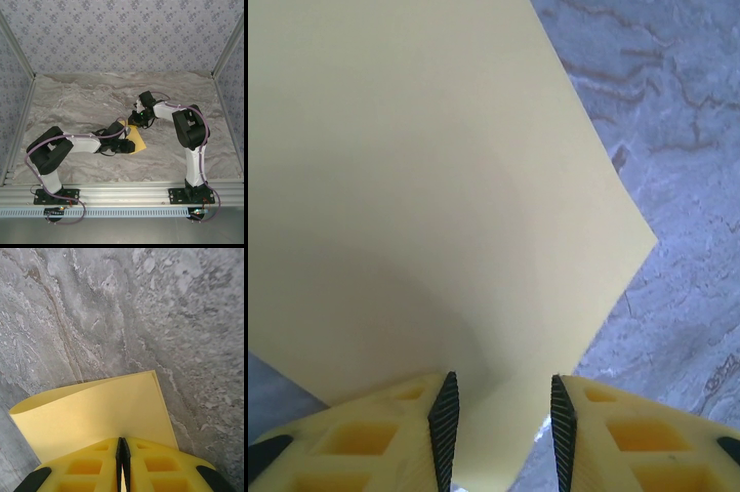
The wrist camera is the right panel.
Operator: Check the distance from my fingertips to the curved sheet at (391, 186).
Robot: 5.4 centimeters away.
